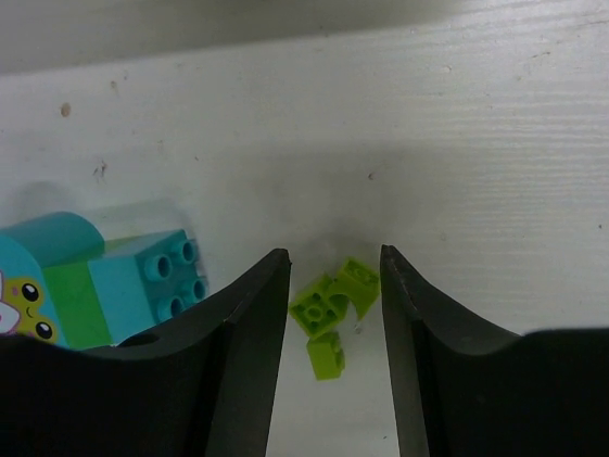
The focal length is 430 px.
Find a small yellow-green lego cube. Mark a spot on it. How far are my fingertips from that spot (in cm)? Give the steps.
Where the fingertips would meet: at (334, 256), depth ≈ 14.9 cm
Small yellow-green lego cube: at (327, 355), depth ≈ 16.5 cm
Forward = object depth - fingertip depth = 16.5 - 14.9 = 1.6 cm
Right of the fingertips ≈ -0.3 cm
Down from the fingertips ≈ 4.0 cm
Total distance = √(forward² + right² + down²) = √(1.6² + (-0.3)² + 4.0²) = 4.3 cm
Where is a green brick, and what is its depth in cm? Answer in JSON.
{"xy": [68, 281], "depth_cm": 14.8}
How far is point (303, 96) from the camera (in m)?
0.151
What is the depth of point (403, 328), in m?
0.087
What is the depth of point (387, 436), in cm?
17.7
